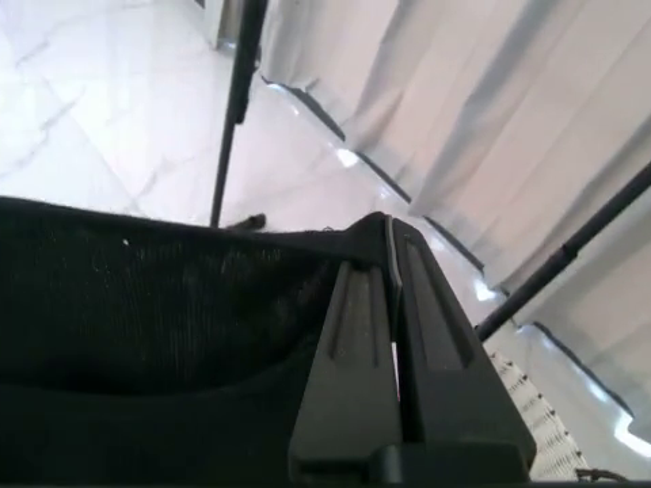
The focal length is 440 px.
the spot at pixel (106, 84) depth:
1.695 m.
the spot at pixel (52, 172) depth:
1.359 m.
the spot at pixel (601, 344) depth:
1.375 m.
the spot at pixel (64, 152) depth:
1.425 m.
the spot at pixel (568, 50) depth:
1.170 m.
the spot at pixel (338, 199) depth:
1.665 m.
